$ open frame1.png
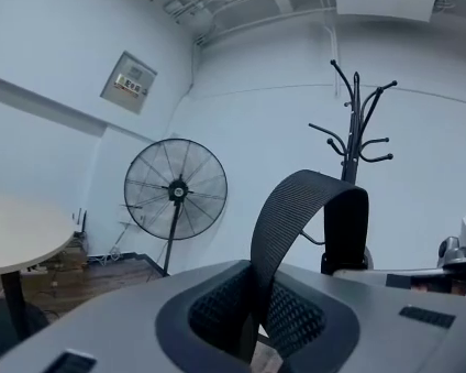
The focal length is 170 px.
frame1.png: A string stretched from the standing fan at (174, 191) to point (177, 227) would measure 1.1 feet.
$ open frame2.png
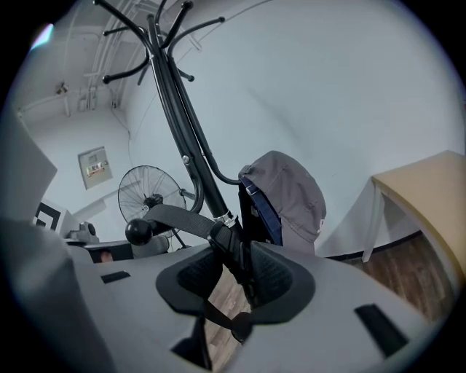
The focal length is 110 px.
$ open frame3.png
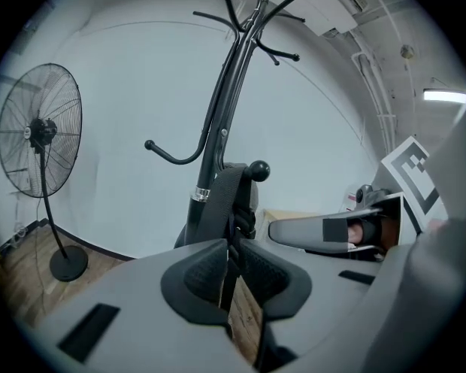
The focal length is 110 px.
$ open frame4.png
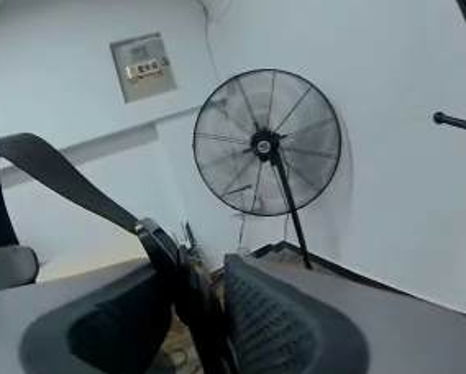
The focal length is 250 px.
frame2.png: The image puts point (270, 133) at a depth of 2.0 feet.
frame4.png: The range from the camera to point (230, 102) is 4.4 feet.
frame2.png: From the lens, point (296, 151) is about 1.9 feet away.
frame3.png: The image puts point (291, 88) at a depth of 2.7 feet.
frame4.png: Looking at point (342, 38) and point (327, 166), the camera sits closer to point (342, 38).
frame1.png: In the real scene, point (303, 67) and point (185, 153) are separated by 4.4 feet, point to point.
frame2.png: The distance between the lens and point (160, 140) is 3.5 feet.
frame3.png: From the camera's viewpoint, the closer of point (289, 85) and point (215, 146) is point (215, 146).
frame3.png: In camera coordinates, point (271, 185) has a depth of 3.2 feet.
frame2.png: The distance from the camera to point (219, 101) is 2.1 feet.
